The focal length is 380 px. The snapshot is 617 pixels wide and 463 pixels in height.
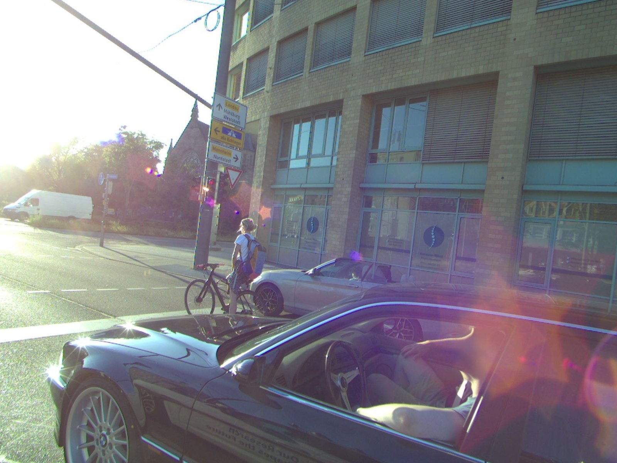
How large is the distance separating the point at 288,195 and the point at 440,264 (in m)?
7.92

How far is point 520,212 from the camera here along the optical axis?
11.5 meters

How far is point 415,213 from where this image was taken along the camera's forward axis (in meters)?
13.4

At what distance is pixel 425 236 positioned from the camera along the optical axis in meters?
13.2

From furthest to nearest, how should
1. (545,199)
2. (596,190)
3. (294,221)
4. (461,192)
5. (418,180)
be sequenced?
(294,221) → (418,180) → (461,192) → (545,199) → (596,190)

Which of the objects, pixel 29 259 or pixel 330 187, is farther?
pixel 330 187

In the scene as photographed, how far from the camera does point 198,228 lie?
59.5 m

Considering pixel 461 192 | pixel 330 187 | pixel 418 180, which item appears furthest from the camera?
pixel 330 187

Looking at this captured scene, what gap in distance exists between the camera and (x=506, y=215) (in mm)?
11102

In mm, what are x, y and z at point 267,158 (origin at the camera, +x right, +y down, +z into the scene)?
(-2006, -3406, 18466)

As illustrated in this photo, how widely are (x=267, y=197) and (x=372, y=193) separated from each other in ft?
19.4

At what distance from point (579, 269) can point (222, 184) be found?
59.6ft

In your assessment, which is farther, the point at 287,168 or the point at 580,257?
the point at 287,168

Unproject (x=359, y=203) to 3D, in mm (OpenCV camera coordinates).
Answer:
(1962, -1053, 14847)

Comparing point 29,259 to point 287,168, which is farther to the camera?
point 287,168

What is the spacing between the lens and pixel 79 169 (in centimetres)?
7129

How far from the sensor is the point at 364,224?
14.8m

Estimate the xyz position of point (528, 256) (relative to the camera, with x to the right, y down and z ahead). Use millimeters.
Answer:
(6441, 708, 11467)

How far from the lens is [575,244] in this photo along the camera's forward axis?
35.7 ft

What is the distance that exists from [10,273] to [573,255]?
14.2m

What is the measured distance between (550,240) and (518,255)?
0.88 meters

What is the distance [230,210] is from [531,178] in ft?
177

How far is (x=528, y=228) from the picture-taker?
452 inches
